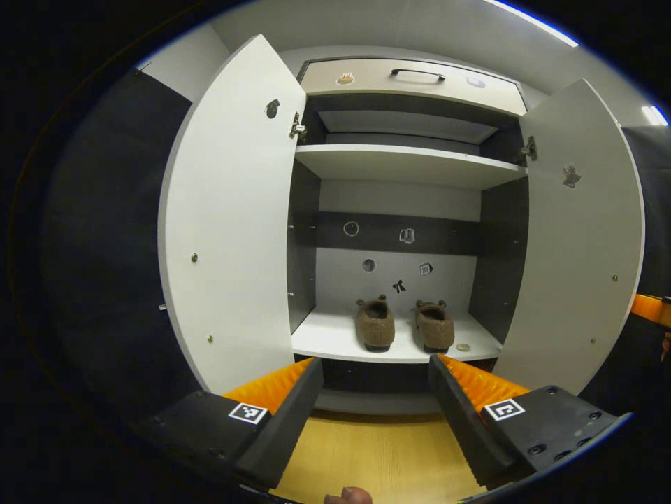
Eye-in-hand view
### Find the distance between the spot at column 457, row 296 and the camera. Answer in inches. Leave out the unit.
24.0

### Find the distance between the spot at column 486, row 139 and the camera. Answer in inches. Leave out the unit.
18.7

### Find the distance between the spot at column 293, row 348 and the camera. Answer in inches. Leave out the unit.
16.8

### Find the distance between the spot at column 370, row 297 and the camera. Answer in inches. Leave out the unit.
26.2

### Find the distance between the spot at column 433, row 400 and the camera. Answer in inches. Leave out the unit.
16.1

### Find the distance between the spot at column 344, row 395 and the camera. Answer in inches. Leave out the unit.
18.3

### Range to the spot at column 441, row 388 in inches? Leave out the unit.
3.8

### Between the spot at column 433, row 400 and the spot at column 457, row 296, how far is it in inches? Leave out the unit.
14.6

